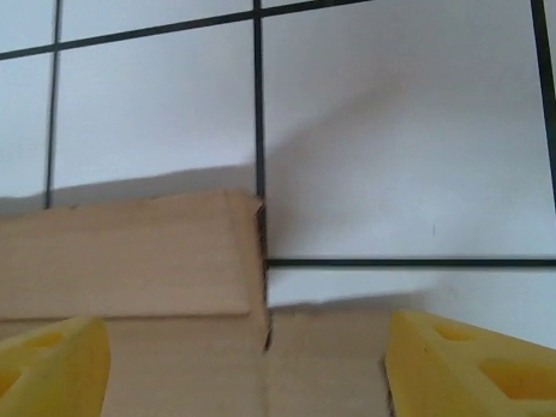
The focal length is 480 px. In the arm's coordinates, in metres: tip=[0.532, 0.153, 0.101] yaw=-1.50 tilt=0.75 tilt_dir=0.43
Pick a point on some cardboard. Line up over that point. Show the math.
Cardboard: at (169, 267)
Spot straight below the gripper: (316, 307)
Error right in the image ≈ -0.058 m
Error up in the image ≈ 0.015 m
Image right, in the arm's axes = (cos(yaw), sin(yaw)) = (cos(-1.50), sin(-1.50)) = (0.071, -0.997)
Image up, in the arm's axes = (-sin(yaw), cos(yaw)) = (0.997, 0.071)
Move = error right × image right + error up × image up = -0.058 × (0.071, -0.997) + 0.015 × (0.997, 0.071) = (0.011, 0.059) m
Target = tip + move = (0.532, 0.153) + (0.011, 0.059) = (0.543, 0.212) m
Length of the move = √(0.011² + 0.059²) = 0.060 m
Lined up to begin with (within 0.02 m)? 0.060 ≥ 0.02, so no
